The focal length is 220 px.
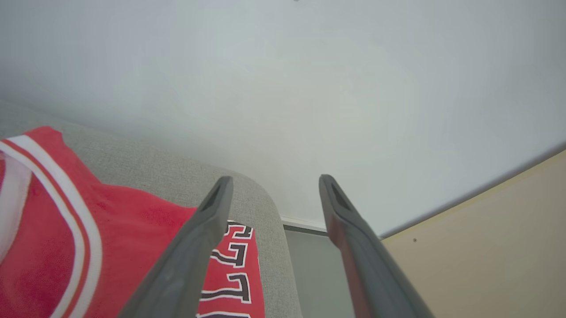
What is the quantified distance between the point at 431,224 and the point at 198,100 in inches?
31.77

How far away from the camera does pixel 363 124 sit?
1.343ft

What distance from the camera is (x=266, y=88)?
332 millimetres

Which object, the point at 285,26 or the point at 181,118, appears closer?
the point at 285,26

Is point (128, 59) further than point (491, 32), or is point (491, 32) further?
point (491, 32)

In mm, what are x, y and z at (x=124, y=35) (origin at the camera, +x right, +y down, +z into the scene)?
(-192, -167, 251)

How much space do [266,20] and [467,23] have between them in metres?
0.293

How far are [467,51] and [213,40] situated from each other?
15.30 inches

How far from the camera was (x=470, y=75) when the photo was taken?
36.1cm

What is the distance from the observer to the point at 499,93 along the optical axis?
397mm

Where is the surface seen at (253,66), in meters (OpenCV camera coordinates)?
(-0.043, -0.153, 0.304)

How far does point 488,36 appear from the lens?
12.55 inches

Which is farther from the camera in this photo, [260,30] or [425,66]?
[425,66]

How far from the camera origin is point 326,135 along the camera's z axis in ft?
1.368

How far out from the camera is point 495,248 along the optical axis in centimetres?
57.6

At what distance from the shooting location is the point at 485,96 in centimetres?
39.7

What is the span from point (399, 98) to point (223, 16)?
30.7 centimetres

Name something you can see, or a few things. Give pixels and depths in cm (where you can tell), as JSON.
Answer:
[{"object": "beige floor", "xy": [478, 247], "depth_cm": 61.0}, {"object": "garment", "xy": [111, 247]}]
